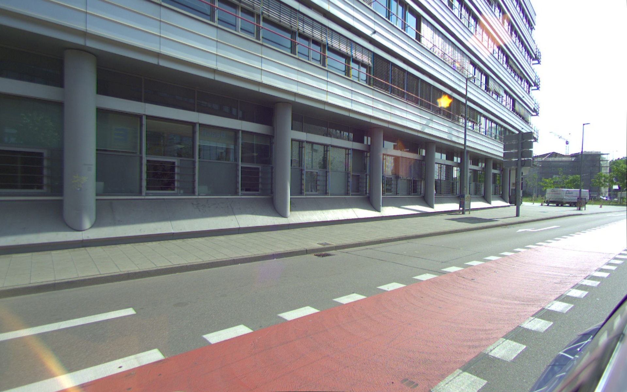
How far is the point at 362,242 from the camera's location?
9569 mm

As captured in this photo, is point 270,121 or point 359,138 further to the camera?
point 359,138

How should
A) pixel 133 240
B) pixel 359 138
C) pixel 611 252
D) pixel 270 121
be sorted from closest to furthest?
1. pixel 133 240
2. pixel 611 252
3. pixel 270 121
4. pixel 359 138

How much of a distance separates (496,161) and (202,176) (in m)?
32.4

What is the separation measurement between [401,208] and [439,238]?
6224 mm

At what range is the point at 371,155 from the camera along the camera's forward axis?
51.9 feet

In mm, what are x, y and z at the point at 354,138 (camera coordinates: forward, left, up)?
(15442, -2147, 2457)

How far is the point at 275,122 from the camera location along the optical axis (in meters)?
11.5

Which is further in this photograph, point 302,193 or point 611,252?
point 302,193

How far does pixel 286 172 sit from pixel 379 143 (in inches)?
240

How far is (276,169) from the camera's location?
11416mm

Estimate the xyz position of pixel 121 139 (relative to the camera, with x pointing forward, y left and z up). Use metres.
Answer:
(8.86, 5.13, 1.38)

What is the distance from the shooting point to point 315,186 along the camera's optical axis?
13880 mm

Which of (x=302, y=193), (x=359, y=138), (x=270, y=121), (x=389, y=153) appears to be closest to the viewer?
(x=270, y=121)

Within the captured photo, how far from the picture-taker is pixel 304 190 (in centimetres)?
1301

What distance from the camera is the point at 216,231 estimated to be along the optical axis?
9496 millimetres

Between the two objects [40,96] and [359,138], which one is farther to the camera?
[359,138]

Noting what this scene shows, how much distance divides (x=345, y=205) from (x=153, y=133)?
321 inches

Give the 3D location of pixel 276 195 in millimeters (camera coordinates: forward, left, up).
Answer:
(11444, 1153, -119)

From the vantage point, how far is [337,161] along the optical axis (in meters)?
15.0

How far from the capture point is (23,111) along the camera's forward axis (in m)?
7.49

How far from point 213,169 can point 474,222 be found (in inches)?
492

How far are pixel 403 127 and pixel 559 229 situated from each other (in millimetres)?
8133
